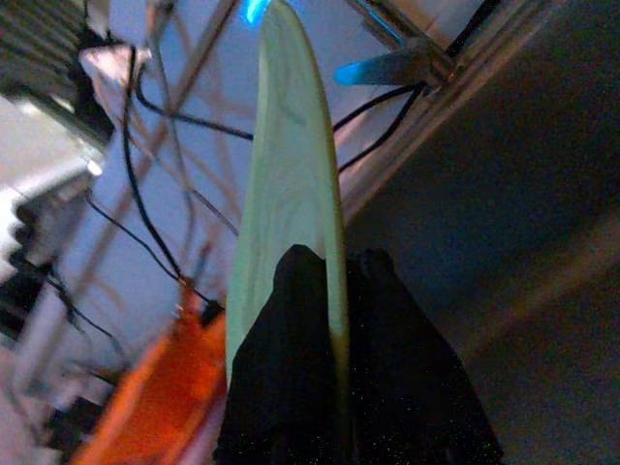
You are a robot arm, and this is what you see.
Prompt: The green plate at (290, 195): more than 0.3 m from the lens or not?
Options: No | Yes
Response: No

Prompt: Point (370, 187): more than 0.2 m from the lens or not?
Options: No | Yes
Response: Yes

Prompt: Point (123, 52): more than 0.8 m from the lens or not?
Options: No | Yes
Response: No

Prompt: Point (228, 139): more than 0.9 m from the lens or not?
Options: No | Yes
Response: No

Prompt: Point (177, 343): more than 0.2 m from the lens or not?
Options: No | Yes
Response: Yes

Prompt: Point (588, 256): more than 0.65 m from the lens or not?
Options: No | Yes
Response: No

